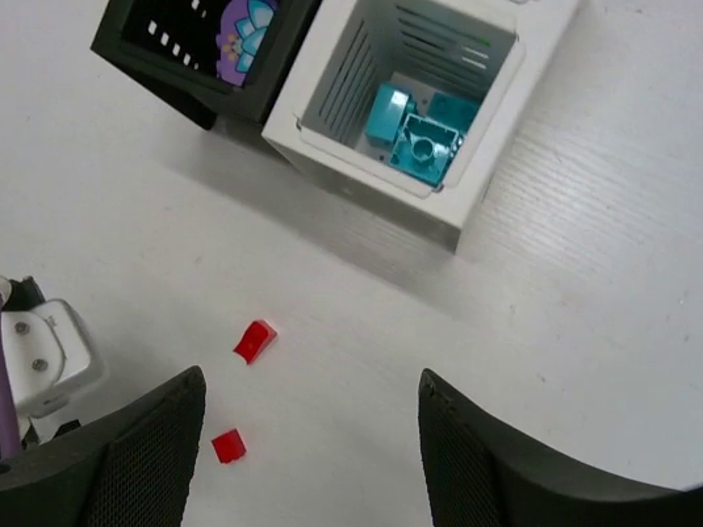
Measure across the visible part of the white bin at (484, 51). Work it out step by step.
Physical size ~ 10.6 cm
Opposite edges: (313, 24), (515, 125)
Size in the image = sqrt((515 - 313)**2 + (125 - 24)**2) = 226 px
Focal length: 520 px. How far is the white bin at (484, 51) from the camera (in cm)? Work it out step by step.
Distance from the camera = focal length * physical size / size in the image = 520 * 10.6 / 226 = 24.4 cm
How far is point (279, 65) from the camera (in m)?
0.246
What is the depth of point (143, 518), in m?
0.101
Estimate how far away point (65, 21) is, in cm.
41.9
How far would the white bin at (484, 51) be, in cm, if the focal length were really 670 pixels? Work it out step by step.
Distance from the camera = focal length * physical size / size in the image = 670 * 10.6 / 226 = 31.4 cm
